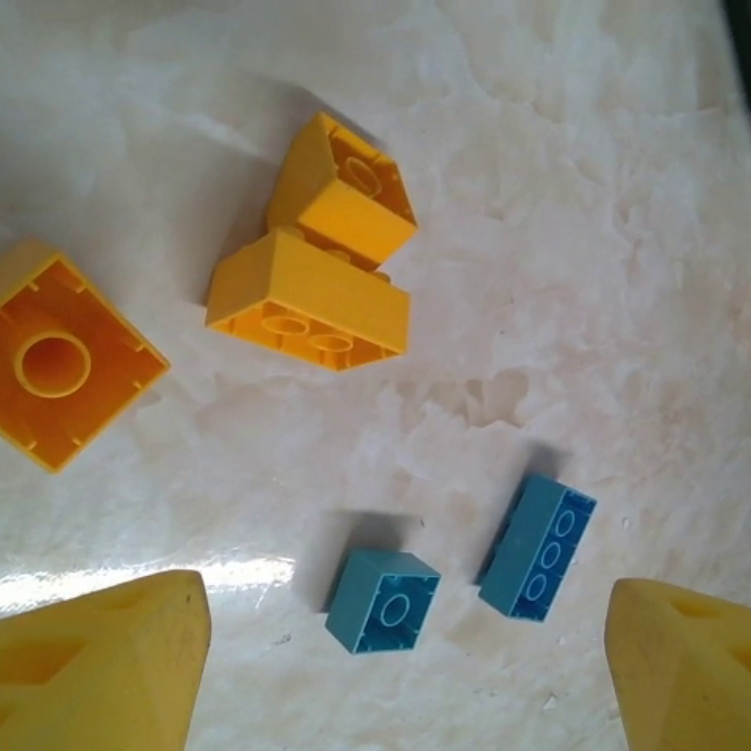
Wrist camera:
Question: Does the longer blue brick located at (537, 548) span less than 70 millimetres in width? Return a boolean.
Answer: true

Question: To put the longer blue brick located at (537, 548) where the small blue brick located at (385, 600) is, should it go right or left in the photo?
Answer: left

